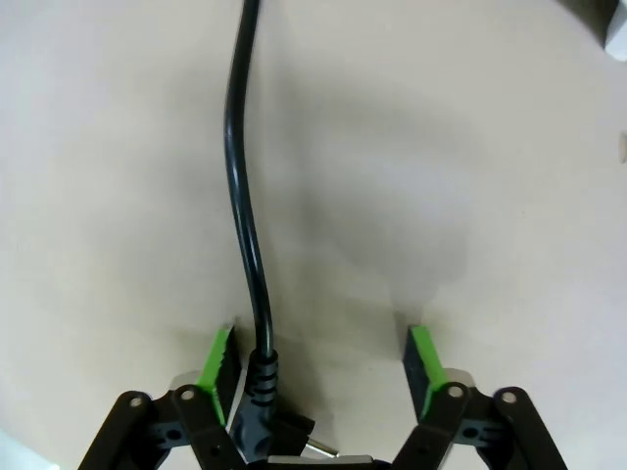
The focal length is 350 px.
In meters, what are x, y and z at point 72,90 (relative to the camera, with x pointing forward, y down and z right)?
(0.124, -0.070, -0.110)

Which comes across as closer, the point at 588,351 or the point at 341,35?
the point at 341,35

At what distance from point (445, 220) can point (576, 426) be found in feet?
0.62

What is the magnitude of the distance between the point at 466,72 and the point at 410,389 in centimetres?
12.6

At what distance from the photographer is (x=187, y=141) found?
0.13m

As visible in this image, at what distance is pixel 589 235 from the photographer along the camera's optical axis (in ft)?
0.45

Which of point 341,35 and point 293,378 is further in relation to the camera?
point 293,378

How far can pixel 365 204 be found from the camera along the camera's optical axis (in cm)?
13.6

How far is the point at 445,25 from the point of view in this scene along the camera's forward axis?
115mm

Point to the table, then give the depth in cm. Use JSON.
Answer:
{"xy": [460, 146], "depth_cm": 12.8}

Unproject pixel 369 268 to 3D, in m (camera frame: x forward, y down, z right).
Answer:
(0.142, 0.010, 0.023)

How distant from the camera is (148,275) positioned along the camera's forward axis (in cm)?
14.6

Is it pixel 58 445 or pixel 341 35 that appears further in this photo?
pixel 58 445

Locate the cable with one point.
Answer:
[240, 195]

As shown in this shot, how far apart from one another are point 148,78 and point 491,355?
20.0 cm

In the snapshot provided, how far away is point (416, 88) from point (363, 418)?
0.15 m

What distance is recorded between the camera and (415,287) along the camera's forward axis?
0.14 meters

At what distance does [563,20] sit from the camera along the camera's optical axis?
0.11m

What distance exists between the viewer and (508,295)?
0.14m
